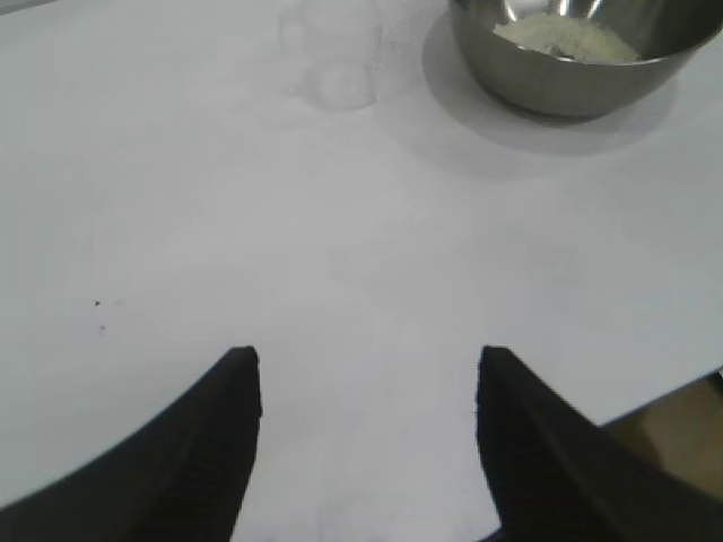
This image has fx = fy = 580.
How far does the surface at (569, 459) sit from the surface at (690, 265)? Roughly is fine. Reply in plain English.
From the surface at (690, 265) to the surface at (569, 459) it is 0.37 metres.
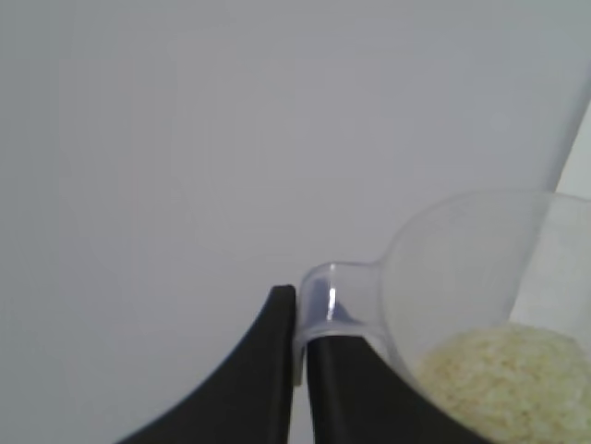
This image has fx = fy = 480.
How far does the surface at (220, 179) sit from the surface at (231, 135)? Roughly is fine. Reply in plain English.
From the surface at (231, 135) to the surface at (220, 179) it is 0.05 metres.
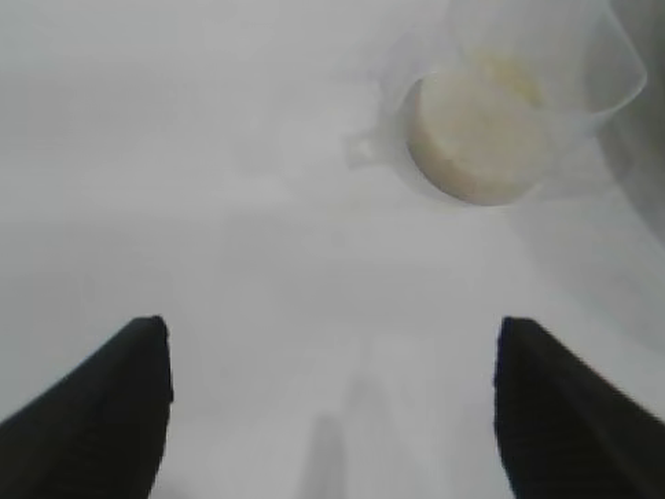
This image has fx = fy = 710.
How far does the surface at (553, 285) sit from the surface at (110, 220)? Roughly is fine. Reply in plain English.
From the surface at (110, 220) to the surface at (553, 285) it is 0.17 metres.
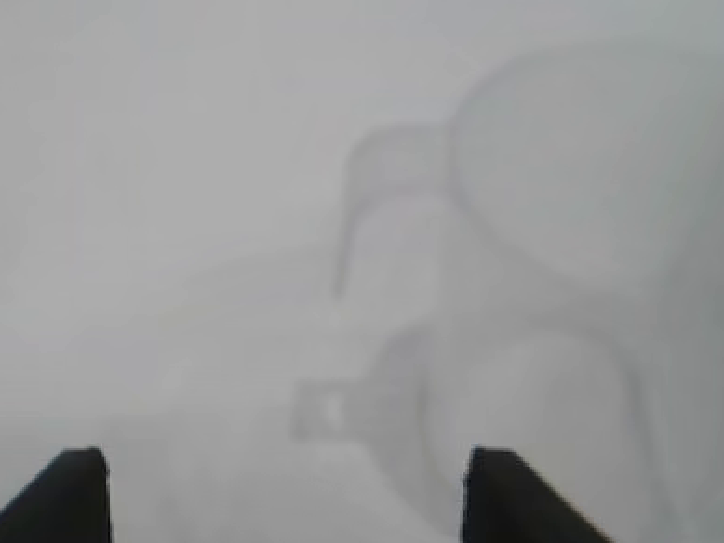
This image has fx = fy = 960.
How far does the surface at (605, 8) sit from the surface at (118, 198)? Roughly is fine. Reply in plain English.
From the surface at (118, 198) to the surface at (605, 8) it is 0.19 metres.
